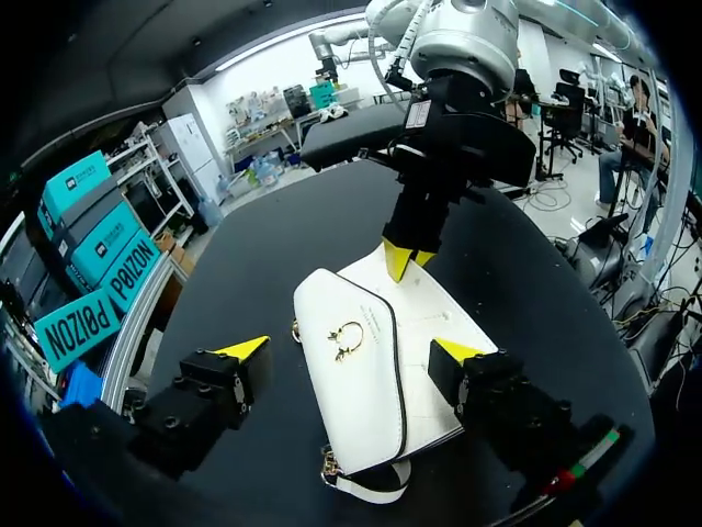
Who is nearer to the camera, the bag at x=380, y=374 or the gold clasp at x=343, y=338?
bag
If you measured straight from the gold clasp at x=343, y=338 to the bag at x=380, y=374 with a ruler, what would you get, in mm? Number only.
46
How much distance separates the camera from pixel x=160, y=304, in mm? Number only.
811
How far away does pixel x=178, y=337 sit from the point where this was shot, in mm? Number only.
326
